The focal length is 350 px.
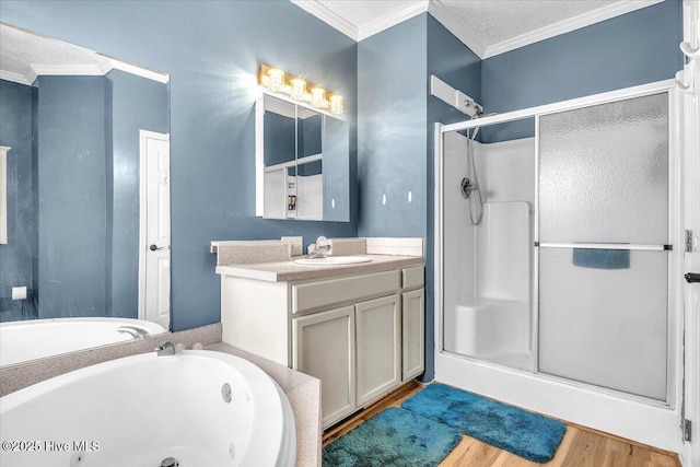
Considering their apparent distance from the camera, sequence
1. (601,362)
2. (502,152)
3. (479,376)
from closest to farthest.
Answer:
(601,362) → (479,376) → (502,152)

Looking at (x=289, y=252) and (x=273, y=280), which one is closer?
(x=273, y=280)

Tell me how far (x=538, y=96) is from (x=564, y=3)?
0.67 metres

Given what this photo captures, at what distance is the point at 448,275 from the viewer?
2678 millimetres

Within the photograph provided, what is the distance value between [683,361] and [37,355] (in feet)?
9.32

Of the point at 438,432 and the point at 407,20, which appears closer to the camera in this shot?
the point at 438,432

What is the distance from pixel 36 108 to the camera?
139 centimetres

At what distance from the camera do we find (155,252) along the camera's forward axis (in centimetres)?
171

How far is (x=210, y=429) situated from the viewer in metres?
1.42

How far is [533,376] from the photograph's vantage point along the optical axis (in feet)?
6.95

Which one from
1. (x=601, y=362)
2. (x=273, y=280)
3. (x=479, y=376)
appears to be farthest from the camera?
(x=479, y=376)

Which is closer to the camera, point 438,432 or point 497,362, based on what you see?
point 438,432

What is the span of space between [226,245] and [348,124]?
1.42m

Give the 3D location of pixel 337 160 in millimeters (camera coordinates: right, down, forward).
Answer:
(-96, -558, 2693)

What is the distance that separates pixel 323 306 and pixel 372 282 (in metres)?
0.40

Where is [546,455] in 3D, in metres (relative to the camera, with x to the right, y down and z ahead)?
(0.93, 1.05, 1.68)

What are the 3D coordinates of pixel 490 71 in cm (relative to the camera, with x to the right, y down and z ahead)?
(130, -149, 327)

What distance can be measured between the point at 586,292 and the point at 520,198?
4.25 feet

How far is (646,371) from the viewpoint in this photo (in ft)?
5.93

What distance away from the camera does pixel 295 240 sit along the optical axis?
2.39 m

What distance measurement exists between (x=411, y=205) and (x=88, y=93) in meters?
1.94

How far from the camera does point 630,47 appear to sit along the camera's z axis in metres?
2.61

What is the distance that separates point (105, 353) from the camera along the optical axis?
1547mm
